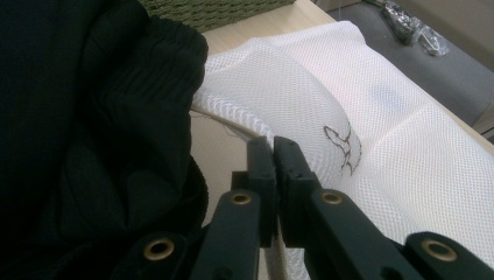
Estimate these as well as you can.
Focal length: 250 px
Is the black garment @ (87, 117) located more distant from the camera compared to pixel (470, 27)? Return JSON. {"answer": false}
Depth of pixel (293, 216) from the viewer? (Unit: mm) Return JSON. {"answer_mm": 77}
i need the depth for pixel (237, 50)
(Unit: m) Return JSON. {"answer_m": 0.30}
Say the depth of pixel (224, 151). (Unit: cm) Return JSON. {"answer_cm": 25}
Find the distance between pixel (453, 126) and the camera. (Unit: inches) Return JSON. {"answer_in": 13}
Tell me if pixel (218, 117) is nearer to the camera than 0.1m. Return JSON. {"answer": false}
